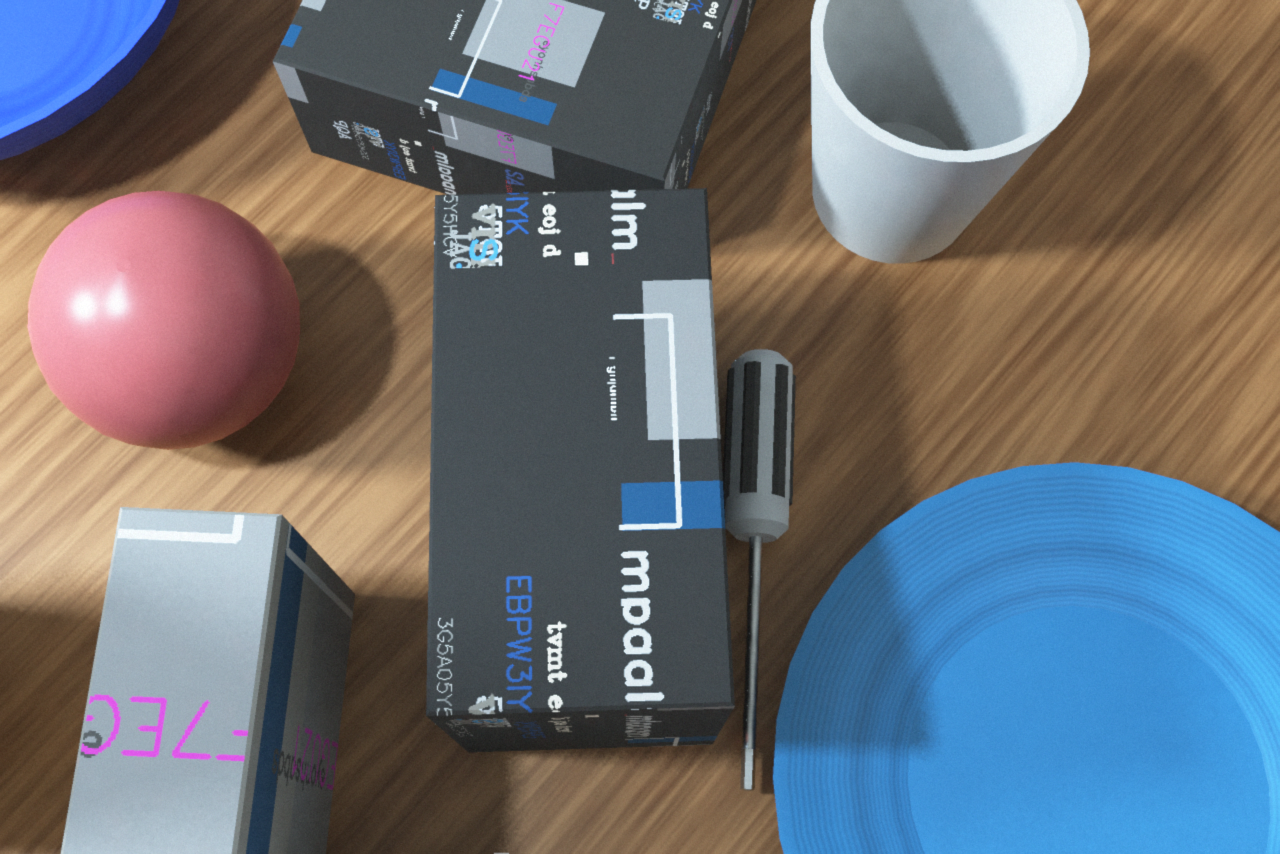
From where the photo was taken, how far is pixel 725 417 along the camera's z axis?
0.38m

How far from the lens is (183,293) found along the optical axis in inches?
12.90

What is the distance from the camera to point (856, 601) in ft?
1.16

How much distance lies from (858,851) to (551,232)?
6.60 inches

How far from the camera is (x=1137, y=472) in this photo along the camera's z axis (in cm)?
36.3

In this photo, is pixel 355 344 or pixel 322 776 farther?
pixel 355 344

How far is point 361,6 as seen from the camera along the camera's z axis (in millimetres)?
370

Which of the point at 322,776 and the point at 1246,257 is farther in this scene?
the point at 1246,257

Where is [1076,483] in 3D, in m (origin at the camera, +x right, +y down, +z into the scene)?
(0.115, 0.015, 0.363)

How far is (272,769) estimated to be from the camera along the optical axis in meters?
0.29

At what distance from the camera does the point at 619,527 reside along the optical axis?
11.53 inches

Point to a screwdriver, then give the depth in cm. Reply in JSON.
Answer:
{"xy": [757, 494], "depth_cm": 36.1}

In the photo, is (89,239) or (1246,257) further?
(1246,257)

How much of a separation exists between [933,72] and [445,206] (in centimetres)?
15.6

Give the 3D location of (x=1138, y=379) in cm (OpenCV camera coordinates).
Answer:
(14.1, -1.3, 39.1)

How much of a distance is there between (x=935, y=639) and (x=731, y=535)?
0.198 feet

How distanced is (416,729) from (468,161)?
0.15 metres

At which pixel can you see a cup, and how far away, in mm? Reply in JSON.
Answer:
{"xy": [936, 102], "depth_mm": 400}

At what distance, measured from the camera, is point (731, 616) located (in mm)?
368
